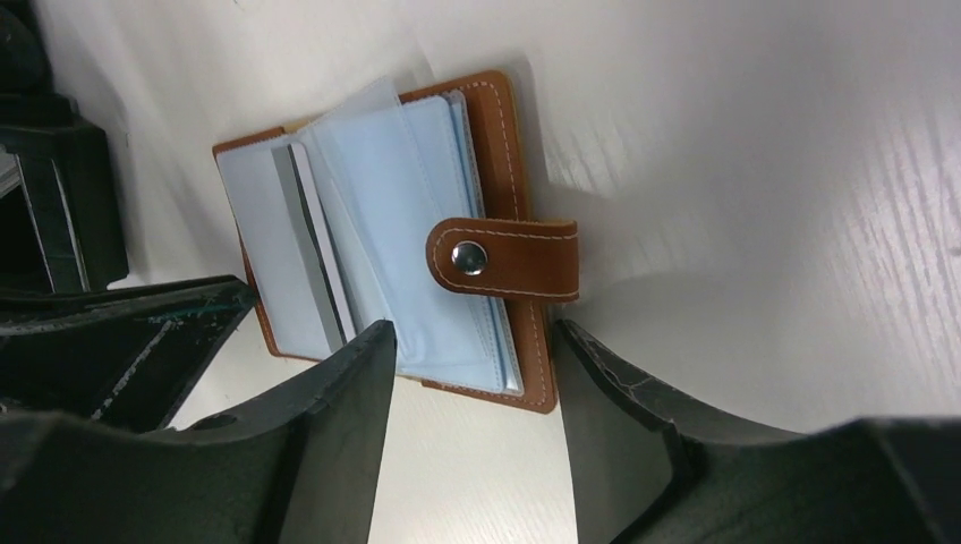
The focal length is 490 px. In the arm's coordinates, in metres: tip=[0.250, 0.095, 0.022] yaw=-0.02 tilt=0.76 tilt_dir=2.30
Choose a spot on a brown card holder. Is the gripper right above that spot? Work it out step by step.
Brown card holder: pixel (528, 277)
Spot straight below the gripper: (481, 322)
Gap right in the image ≈ 0.019 m
Gap up in the image ≈ 0.020 m
Image right, in the arm's axes = (cos(yaw), sin(yaw)) = (cos(-0.02), sin(-0.02)) = (1.000, -0.020)
Image up, in the arm's axes = (-sin(yaw), cos(yaw)) = (0.020, 1.000)
Move = gap right × image right + gap up × image up = 0.019 × (1.000, -0.020) + 0.020 × (0.020, 1.000) = (0.019, 0.020) m
New position = tip + move = (0.250, 0.095) + (0.019, 0.020) = (0.269, 0.115) m
Length of the move = √(0.019² + 0.020²) = 0.028 m
Lined up (within 0.02 m)? 0.028 ≥ 0.02, so no
